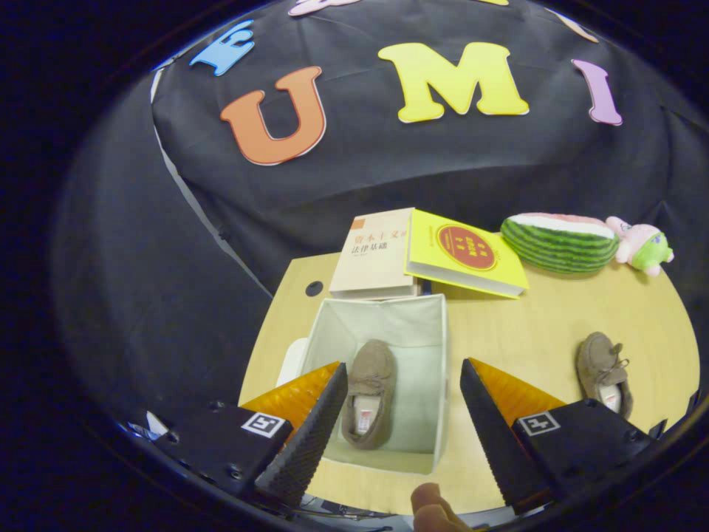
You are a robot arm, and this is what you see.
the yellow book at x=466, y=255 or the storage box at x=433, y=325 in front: the storage box
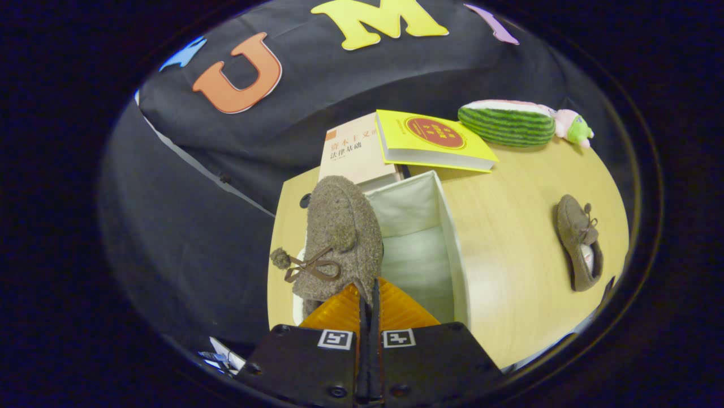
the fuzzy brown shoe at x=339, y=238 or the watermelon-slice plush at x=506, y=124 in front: the fuzzy brown shoe
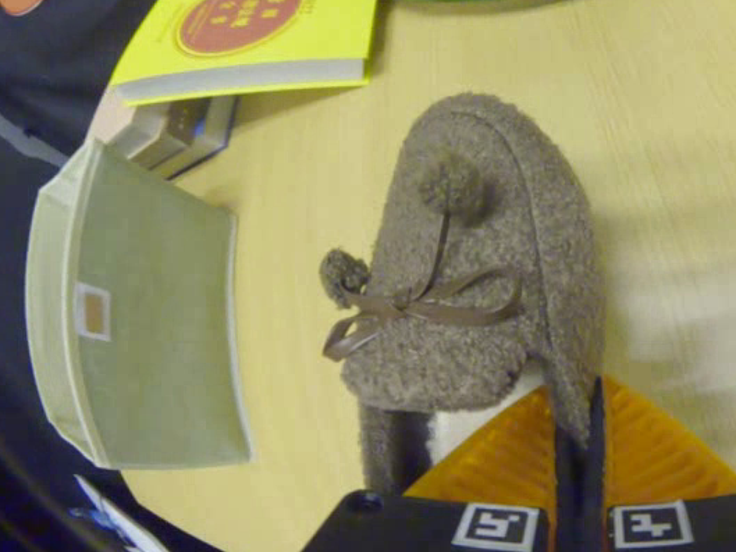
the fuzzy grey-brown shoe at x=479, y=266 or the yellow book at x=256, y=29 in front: the fuzzy grey-brown shoe
